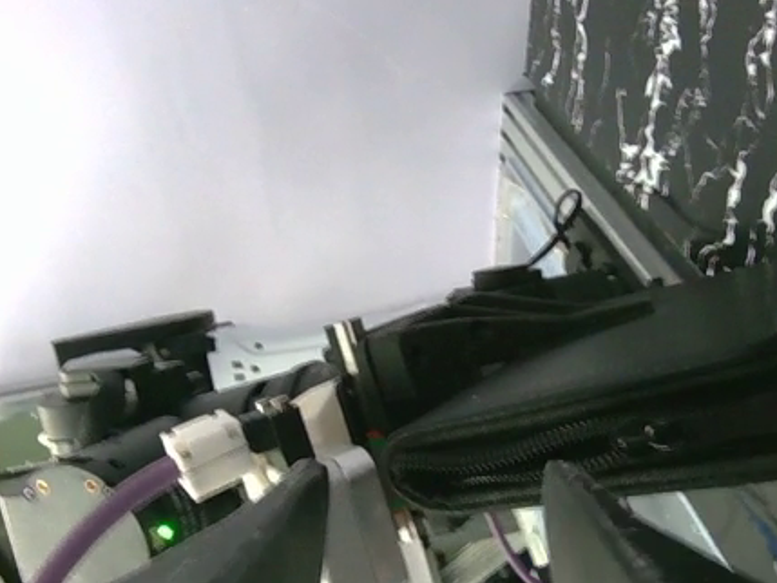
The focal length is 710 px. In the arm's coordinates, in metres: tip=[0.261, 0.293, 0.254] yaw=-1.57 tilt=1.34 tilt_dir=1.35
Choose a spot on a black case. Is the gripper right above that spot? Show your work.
Black case: at (694, 393)
Where the gripper would land: (608, 426)
Error right in the image ≈ 0.003 m
Error up in the image ≈ 0.008 m
Image right, in the arm's axes = (cos(yaw), sin(yaw)) = (cos(-1.57), sin(-1.57)) = (0.001, -1.000)
Image up, in the arm's axes = (-sin(yaw), cos(yaw)) = (1.000, 0.001)
Move = error right × image right + error up × image up = 0.003 × (0.001, -1.000) + 0.008 × (1.000, 0.001) = (0.008, -0.003) m
New position = tip + move = (0.261, 0.293) + (0.008, -0.003) = (0.269, 0.290) m
Length of the move = √(0.008² + (-0.003)²) = 0.009 m
Lined up (within 0.02 m)? 0.009 < 0.02, so yes
